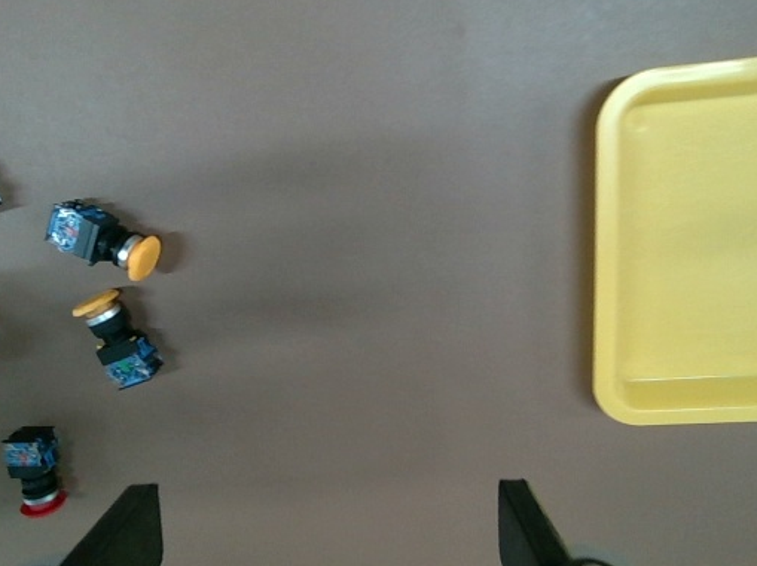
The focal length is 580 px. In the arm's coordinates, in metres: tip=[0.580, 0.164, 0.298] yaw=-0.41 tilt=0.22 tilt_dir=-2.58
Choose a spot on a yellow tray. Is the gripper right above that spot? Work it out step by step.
Yellow tray: at (719, 161)
Spot straight below the gripper: (397, 247)
Offset right in the picture ≈ 0.229 m
Offset up in the picture ≈ 0.067 m
Picture right, in the arm's axes = (cos(yaw), sin(yaw)) = (cos(-0.41), sin(-0.41)) = (0.917, -0.399)
Picture up, in the arm's axes = (-sin(yaw), cos(yaw)) = (0.399, 0.917)
Move = offset right × picture right + offset up × picture up = 0.229 × (0.917, -0.399) + 0.067 × (0.399, 0.917) = (0.237, -0.030) m
Target = tip + move = (0.580, 0.164) + (0.237, -0.030) = (0.817, 0.134) m
Distance to move = √(0.237² + (-0.030)²) = 0.239 m
Lined up (within 0.02 m)? 0.239 ≥ 0.02, so no
